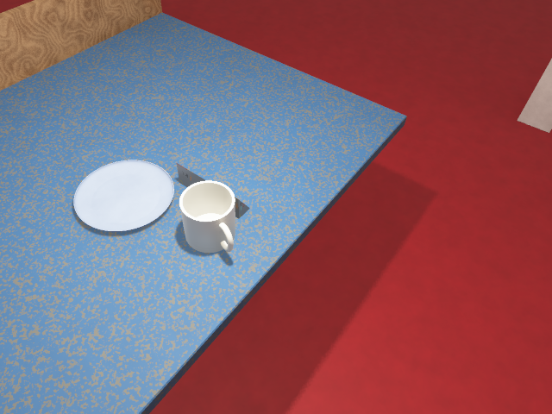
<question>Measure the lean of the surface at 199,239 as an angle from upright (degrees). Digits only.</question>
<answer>1</answer>
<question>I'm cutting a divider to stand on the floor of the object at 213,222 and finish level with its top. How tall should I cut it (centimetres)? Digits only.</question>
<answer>8</answer>
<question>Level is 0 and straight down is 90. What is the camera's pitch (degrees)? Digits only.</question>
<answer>48</answer>
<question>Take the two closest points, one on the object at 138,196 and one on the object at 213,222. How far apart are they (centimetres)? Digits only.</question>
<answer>5</answer>
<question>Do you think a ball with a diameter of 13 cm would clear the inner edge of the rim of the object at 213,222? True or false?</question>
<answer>false</answer>
